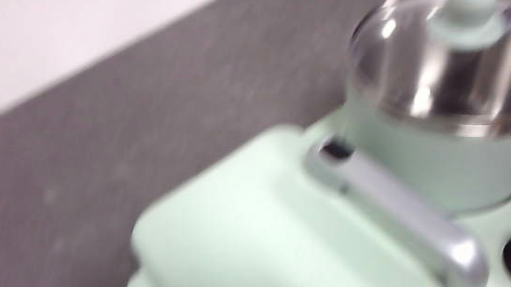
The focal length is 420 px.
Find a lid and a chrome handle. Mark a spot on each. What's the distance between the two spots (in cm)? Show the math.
Lid: at (445, 36), depth ≈ 28.5 cm
Chrome handle: at (443, 244), depth ≈ 23.9 cm
Difference in the image plane ≈ 13.7 cm
Depth difference = 28.5 - 23.9 = 4.6 cm
Straight-line distance = √(difference in the image plane² + depth difference²) = √(13.7² + 4.6²) = 14.5 cm
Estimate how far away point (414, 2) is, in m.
0.335
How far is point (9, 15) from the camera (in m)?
0.524
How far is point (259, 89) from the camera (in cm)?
54.1
